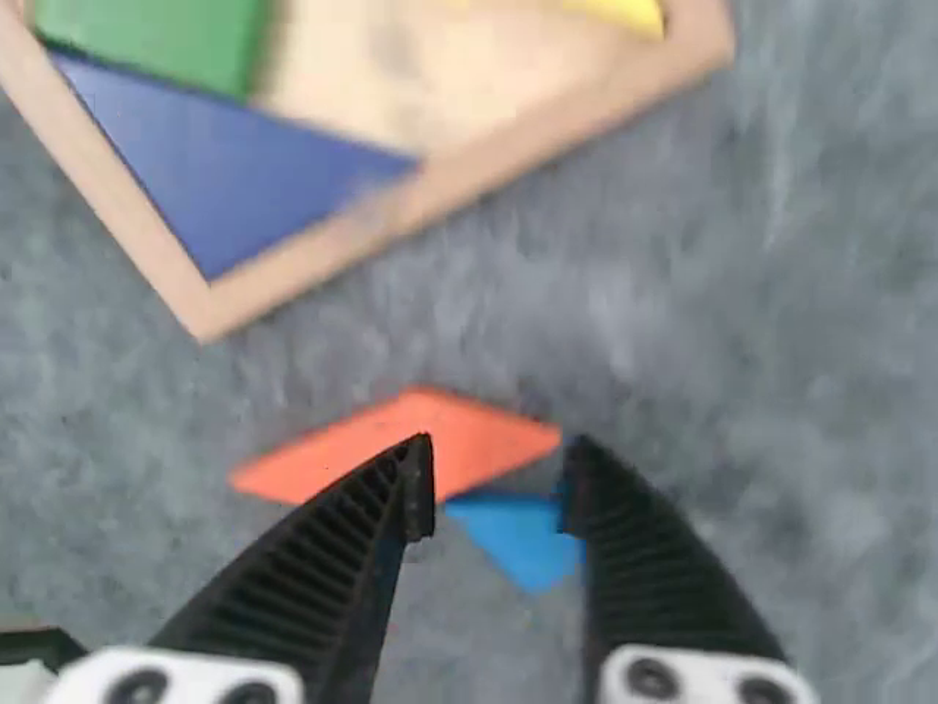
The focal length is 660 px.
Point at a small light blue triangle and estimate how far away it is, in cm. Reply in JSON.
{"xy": [521, 539], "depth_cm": 16.8}
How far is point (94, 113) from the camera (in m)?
0.129
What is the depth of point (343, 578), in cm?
9.3
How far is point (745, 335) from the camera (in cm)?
16.2
